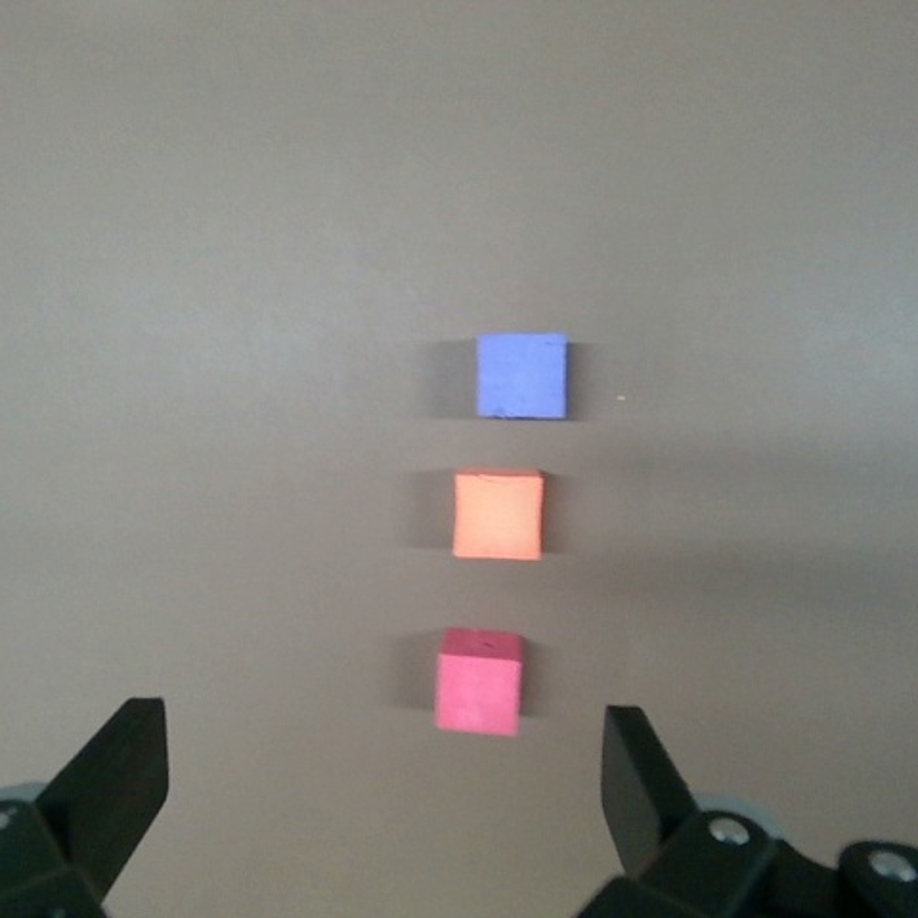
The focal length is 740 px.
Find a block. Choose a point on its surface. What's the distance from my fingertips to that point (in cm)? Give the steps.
Where the fingertips would meet: pixel (386, 747), depth ≈ 16.4 cm
Block: pixel (479, 660), depth ≈ 55.3 cm
Ahead = object depth - fingertip depth = 55.3 - 16.4 = 38.9 cm
Right of the fingertips ≈ 4.5 cm
Down from the fingertips ≈ 8.2 cm
Total distance = √(ahead² + right² + down²) = √(38.9² + 4.5² + 8.2²) = 40.0 cm
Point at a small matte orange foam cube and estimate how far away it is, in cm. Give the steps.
Location: (496, 498)
Opposite edges: (497, 557), (500, 469)
Apparent size = √((500 - 497)² + (557 - 469)²) = 88 px
Physical size ≈ 6.6 cm
Depth = focal length × physical size / apparent size = 740 × 6.6 / 88 = 55.5 cm
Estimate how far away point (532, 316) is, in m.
0.578
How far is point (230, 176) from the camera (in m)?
0.587
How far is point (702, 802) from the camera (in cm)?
60.7
